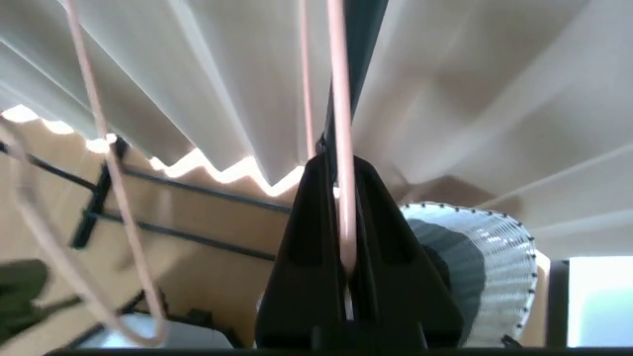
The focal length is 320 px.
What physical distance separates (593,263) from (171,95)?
1244 millimetres

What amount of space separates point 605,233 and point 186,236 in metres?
1.180

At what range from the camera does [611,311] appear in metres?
0.875

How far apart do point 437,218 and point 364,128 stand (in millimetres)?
290

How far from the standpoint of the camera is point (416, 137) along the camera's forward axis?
58.9 centimetres

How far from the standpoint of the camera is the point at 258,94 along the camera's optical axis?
0.583 meters

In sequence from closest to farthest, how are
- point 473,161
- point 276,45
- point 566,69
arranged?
point 566,69
point 276,45
point 473,161

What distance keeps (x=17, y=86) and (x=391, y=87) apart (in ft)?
3.023

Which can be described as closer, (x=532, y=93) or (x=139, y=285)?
(x=532, y=93)

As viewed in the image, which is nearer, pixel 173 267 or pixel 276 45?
pixel 276 45

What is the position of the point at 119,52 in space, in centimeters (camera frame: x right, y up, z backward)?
(-32.2, 21.1, -51.6)

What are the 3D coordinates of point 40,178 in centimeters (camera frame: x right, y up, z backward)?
(-98.5, 1.3, -112.5)

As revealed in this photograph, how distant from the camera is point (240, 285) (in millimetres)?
1036

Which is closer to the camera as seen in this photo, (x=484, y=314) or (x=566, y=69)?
(x=566, y=69)

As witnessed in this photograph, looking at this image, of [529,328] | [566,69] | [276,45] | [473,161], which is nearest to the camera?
[566,69]

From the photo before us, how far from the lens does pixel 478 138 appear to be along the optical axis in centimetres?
53.5

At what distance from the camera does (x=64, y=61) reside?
594mm

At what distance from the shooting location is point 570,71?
0.352m

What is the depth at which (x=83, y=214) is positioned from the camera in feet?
3.485

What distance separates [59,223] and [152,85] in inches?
31.46

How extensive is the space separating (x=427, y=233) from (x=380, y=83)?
1.686 feet

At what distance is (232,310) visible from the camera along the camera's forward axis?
1.016 meters

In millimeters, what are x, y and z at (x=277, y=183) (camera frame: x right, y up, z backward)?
(-130, -6, -1091)
